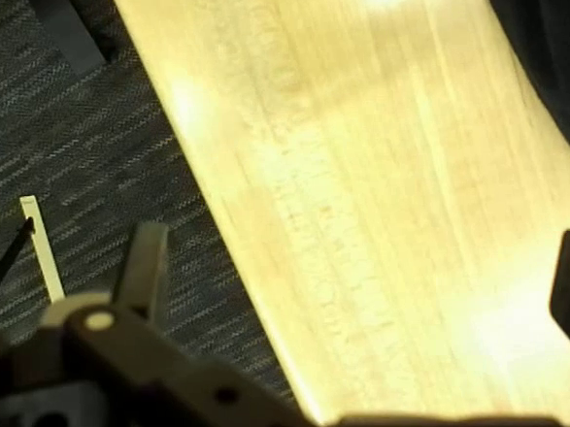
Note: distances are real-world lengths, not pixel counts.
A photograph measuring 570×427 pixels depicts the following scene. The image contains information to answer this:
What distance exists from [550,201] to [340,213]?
80 mm

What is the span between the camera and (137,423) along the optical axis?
3.84 inches

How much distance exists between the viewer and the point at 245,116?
0.855 ft

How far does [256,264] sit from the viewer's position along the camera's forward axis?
0.943 ft

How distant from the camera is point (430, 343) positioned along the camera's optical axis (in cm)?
30.6

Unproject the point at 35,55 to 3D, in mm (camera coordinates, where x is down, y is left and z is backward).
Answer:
(-276, 437, -1207)

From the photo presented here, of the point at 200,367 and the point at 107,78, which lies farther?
the point at 107,78

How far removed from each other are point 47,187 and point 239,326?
0.47 metres

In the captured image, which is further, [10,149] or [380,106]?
[10,149]

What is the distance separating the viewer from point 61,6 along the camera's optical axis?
1.14 m

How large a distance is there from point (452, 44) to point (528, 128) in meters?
0.04

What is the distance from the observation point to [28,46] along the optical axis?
1198mm

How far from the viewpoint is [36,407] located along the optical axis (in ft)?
0.36

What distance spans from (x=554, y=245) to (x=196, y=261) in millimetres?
1135

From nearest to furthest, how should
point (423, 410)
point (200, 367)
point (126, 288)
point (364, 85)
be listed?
point (200, 367), point (126, 288), point (364, 85), point (423, 410)

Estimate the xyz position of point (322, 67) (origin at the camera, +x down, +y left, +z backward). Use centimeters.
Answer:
(-5.2, -1.3, -25.4)

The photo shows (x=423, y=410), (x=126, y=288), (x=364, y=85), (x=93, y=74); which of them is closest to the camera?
(x=126, y=288)

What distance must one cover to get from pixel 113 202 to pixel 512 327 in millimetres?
1117

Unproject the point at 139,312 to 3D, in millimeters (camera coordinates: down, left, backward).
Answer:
(17, 25, -123)

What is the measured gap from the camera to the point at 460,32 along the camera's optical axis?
0.822 ft

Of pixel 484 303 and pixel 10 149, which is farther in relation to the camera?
pixel 10 149

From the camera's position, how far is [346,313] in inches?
11.75

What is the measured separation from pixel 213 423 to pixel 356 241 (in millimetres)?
203
